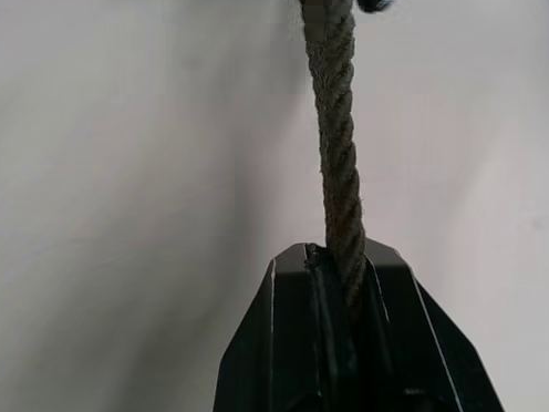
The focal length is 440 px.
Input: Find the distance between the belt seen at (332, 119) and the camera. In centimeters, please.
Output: 7.5 centimeters.
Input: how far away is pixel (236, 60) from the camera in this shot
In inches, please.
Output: 6.9 inches.
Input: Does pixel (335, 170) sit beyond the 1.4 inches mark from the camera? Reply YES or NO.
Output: YES.
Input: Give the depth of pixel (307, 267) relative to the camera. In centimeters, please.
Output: 7.2 centimeters.
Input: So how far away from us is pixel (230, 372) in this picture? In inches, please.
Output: 2.4 inches.
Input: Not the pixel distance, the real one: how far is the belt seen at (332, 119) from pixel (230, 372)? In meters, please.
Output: 0.044 meters.
